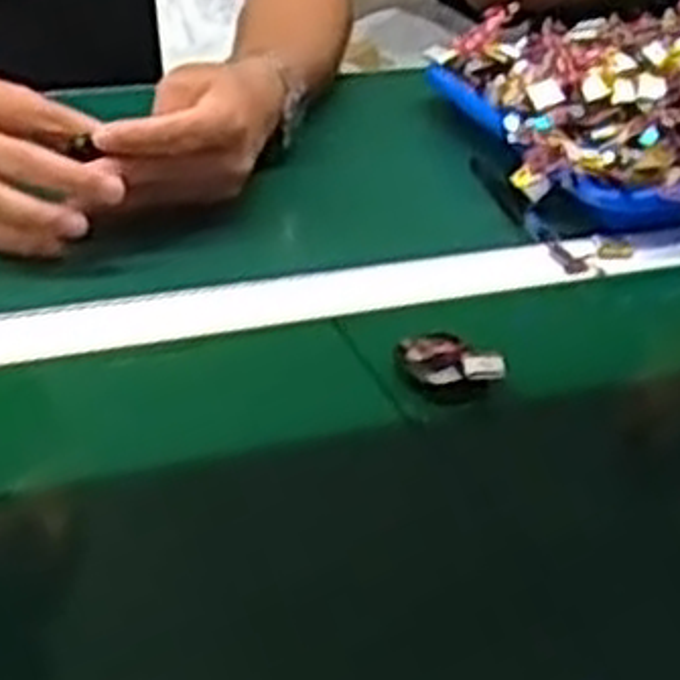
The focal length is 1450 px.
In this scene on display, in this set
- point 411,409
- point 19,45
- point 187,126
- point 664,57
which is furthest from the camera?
point 19,45

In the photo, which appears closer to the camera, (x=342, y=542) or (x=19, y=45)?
(x=19, y=45)

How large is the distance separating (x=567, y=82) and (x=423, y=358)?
0.277 metres

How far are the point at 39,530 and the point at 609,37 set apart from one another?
0.645 meters

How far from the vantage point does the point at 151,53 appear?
1.104 metres

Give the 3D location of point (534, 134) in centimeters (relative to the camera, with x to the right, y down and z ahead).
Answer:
(11.8, -12.4, 87.6)

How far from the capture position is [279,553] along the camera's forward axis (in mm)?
1500

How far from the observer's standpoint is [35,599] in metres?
1.258

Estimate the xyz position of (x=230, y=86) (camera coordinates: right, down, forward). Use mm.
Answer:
(-60, -141, 825)

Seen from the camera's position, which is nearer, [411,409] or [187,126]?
[411,409]

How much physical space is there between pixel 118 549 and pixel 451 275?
2.526 ft

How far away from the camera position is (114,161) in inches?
30.35

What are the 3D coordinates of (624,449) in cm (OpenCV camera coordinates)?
(30.0, 11.6, 150.1)

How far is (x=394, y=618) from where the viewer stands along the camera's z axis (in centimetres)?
150.5

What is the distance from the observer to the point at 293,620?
1.500 m

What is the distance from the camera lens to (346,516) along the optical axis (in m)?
1.497

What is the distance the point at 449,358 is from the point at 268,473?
794 millimetres

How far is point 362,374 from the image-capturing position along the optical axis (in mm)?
707

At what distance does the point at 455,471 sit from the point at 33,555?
451 mm

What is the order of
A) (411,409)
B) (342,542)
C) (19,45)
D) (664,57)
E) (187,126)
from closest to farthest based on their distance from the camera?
(411,409)
(187,126)
(664,57)
(19,45)
(342,542)

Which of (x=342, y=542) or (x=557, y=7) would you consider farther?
(x=342, y=542)

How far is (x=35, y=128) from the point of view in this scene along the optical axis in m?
0.779

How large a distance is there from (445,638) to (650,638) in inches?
8.97
